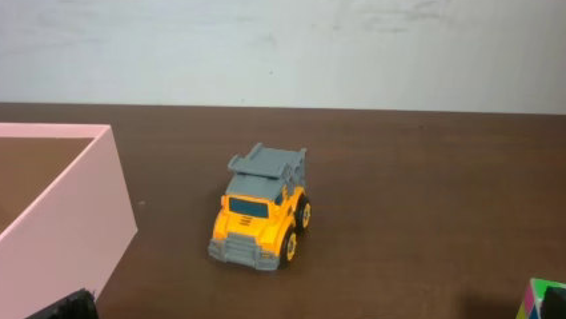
<question>Based on this photo, does the yellow toy truck located at (261,220) appear right of the end effector?</question>
<answer>no</answer>
<question>Would the fingertips overshoot the level of the yellow toy truck located at (261,220) were the gripper moved 0.1 metres forward along its axis?</question>
<answer>no</answer>
